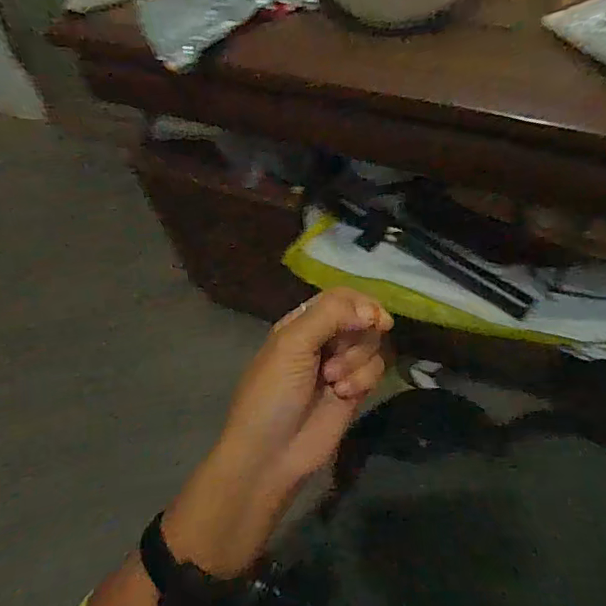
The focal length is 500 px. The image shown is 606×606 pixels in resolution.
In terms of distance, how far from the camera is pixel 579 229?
0.644m

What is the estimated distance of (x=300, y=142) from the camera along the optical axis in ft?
2.385

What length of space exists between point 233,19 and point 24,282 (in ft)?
1.219

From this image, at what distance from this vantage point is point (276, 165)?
0.738 meters

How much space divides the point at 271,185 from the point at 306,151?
71 millimetres

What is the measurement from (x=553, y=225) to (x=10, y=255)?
2.153 ft

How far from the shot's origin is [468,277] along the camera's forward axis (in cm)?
73.1

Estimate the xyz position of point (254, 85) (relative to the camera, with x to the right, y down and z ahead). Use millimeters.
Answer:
(-67, -299, 691)

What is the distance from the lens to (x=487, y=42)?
617mm

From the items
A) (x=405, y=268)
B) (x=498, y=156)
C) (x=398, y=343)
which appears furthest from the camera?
(x=398, y=343)

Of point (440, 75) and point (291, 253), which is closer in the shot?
point (440, 75)

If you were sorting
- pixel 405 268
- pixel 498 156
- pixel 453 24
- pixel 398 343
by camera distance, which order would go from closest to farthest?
pixel 453 24, pixel 498 156, pixel 405 268, pixel 398 343

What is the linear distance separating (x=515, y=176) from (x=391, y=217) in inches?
6.84

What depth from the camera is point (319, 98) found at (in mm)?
695

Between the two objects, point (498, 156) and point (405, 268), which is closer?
point (498, 156)

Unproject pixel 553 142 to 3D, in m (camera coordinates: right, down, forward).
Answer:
(0.314, -0.201, 0.630)

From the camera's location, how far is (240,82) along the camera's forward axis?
0.688 meters

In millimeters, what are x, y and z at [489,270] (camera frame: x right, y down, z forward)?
(265, -46, 717)

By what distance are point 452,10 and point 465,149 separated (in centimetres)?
17.0

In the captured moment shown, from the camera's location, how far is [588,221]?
0.636m

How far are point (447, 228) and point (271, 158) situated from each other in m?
0.274

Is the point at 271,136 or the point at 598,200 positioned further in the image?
the point at 271,136

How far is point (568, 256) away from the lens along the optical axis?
66.2cm
